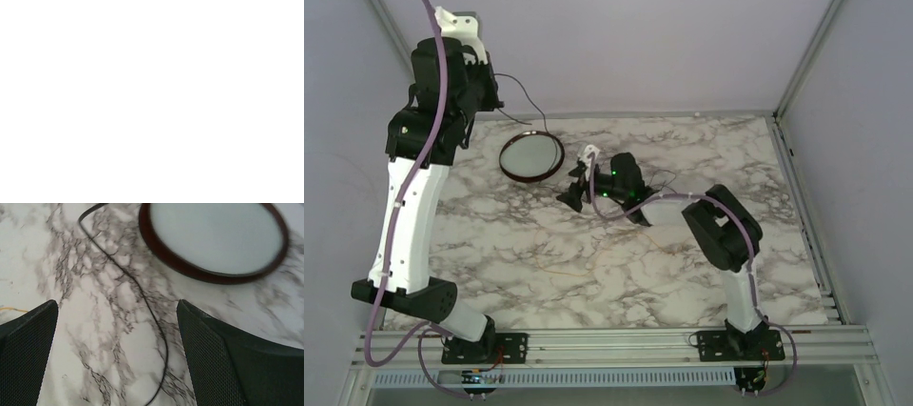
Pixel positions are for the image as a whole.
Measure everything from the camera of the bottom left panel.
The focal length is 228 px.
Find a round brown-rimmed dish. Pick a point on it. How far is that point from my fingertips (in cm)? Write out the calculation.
Where the fingertips would meet: pixel (112, 307), depth ≈ 14.9 cm
Round brown-rimmed dish: pixel (212, 226), depth ≈ 31.7 cm
Ahead = object depth - fingertip depth = 31.7 - 14.9 = 16.8 cm
Right of the fingertips ≈ 13.4 cm
Down from the fingertips ≈ -9.2 cm
Straight-line distance = sqrt(ahead^2 + right^2 + down^2) = sqrt(16.8^2 + 13.4^2 + (-9.2)^2) = 23.4 cm
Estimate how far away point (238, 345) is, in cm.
7.9
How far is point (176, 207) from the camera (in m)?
0.34
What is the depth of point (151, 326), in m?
0.26
